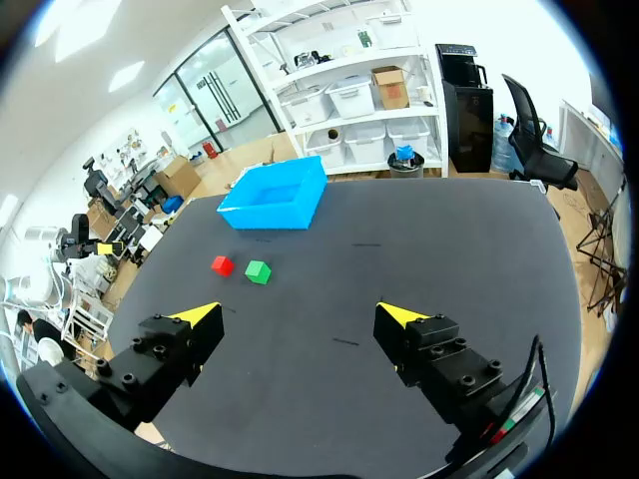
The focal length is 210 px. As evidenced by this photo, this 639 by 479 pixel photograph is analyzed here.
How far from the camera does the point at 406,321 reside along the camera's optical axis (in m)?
0.078

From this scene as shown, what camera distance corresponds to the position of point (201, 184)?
311.6 centimetres

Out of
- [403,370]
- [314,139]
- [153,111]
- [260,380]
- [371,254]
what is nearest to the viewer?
[403,370]

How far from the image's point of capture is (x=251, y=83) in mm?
2809

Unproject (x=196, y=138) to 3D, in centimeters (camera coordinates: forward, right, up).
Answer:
(382.3, -244.7, 208.6)

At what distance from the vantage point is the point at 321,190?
46.7 cm

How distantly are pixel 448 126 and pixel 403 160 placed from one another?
559 mm

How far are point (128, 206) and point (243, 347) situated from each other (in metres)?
4.360

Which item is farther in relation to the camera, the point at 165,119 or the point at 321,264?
the point at 165,119

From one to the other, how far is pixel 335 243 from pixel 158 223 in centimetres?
349.4

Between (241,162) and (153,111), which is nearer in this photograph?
(241,162)

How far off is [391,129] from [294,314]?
59.89 inches

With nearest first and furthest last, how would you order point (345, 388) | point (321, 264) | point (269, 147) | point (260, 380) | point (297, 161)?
1. point (345, 388)
2. point (260, 380)
3. point (321, 264)
4. point (297, 161)
5. point (269, 147)

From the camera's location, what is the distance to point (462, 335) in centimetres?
18.2

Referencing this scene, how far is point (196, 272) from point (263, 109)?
3.549 metres

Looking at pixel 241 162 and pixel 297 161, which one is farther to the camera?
pixel 241 162

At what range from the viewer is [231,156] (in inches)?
135.04

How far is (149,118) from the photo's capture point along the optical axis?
3.162 meters

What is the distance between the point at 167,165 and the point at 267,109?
206.3 cm

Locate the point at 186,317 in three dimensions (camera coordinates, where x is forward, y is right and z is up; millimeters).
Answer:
(79, -55, -38)

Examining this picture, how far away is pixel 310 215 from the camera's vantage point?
0.422 meters

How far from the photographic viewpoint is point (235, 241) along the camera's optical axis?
47.9cm

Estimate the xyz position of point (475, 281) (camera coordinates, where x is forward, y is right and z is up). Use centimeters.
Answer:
(21.7, 23.0, -6.7)
